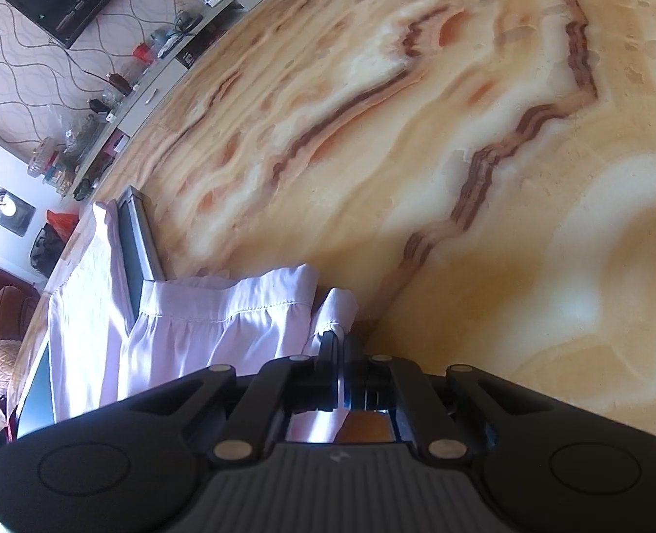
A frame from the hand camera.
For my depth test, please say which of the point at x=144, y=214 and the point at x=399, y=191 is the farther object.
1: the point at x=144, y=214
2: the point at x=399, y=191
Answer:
1
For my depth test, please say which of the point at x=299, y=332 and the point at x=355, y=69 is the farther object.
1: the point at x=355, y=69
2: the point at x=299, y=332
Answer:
1
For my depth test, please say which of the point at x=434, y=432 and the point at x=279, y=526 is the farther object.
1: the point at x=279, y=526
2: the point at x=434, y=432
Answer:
2
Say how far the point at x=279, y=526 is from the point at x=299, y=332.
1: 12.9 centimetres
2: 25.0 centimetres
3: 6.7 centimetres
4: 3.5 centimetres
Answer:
1
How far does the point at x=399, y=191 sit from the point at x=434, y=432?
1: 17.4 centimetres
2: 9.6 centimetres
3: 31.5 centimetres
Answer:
1
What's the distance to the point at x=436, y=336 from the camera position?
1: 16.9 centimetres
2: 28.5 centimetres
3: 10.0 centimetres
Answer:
1
